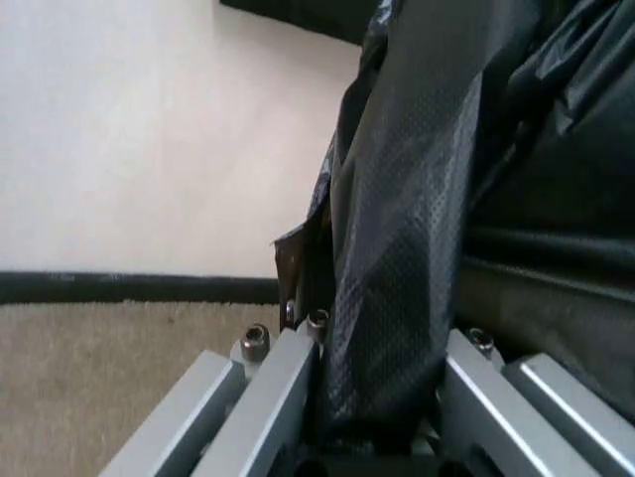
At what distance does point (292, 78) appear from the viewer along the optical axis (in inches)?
15.40

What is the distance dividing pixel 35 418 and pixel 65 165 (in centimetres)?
26.3

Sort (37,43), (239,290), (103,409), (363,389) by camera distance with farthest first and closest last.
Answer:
(239,290), (103,409), (37,43), (363,389)

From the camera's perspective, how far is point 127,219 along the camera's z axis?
46.2cm

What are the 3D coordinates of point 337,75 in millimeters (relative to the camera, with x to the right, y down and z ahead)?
(27, -155, 399)

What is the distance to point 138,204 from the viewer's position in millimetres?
451

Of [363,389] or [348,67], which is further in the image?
[348,67]

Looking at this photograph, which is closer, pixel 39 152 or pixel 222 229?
pixel 39 152

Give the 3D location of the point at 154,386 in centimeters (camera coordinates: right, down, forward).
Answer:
(-25.4, 17.0, 49.8)

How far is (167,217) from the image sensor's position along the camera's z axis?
474 mm

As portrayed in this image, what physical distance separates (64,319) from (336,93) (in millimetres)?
503

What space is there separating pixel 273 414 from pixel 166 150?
16.20 inches

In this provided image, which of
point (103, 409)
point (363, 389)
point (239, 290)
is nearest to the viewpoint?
point (363, 389)

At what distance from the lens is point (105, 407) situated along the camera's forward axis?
462 mm

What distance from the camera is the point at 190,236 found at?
1.646ft

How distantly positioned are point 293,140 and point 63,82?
0.26 metres

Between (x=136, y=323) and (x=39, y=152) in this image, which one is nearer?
(x=39, y=152)

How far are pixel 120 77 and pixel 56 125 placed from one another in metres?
0.09

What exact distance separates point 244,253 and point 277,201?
0.331ft

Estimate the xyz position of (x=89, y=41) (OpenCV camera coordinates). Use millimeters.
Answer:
(-237, -156, 330)

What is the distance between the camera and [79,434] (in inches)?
17.16

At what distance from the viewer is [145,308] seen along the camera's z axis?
1.832 feet

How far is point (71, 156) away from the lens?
39.3 centimetres
